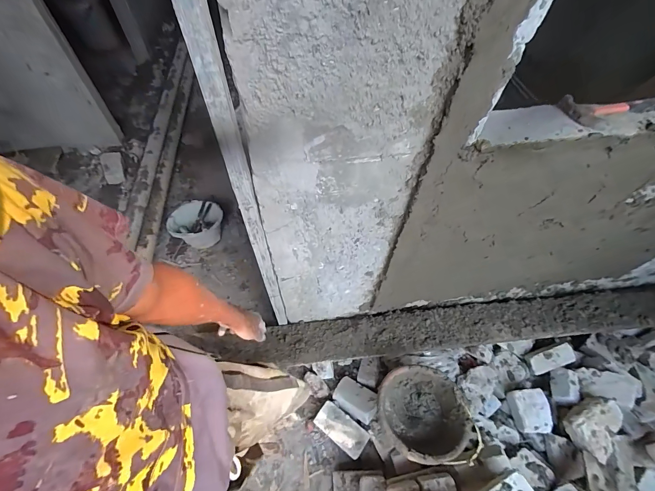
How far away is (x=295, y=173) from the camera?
0.625 m

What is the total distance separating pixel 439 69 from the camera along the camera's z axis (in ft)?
1.581

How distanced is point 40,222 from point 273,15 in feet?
1.158

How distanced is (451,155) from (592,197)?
1.587 ft

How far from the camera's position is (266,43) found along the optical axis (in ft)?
1.363

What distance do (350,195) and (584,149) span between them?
0.495 metres

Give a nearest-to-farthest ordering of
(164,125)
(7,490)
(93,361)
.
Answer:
(7,490) < (93,361) < (164,125)

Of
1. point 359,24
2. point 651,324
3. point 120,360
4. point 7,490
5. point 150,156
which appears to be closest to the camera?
point 7,490

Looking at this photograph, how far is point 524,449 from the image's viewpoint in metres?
1.087

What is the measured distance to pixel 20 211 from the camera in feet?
0.587

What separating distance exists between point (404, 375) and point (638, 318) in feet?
3.499

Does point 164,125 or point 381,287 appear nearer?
point 381,287

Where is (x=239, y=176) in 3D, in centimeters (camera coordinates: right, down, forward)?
(-16.6, -13.0, 59.7)

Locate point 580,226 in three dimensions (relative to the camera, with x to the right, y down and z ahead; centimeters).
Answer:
(74.6, -5.6, 92.8)

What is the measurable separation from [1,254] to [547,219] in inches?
41.56

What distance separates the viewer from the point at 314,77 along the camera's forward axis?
46.5cm

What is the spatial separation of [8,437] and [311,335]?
44.37 inches

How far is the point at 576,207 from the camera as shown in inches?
33.00

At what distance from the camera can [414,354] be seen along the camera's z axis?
1244 mm

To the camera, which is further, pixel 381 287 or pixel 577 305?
pixel 577 305

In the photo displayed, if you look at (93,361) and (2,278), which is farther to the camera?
(93,361)

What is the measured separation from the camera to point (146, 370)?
10.50 inches

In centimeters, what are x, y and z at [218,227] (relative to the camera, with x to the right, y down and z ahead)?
(-53.4, -9.0, 154.1)
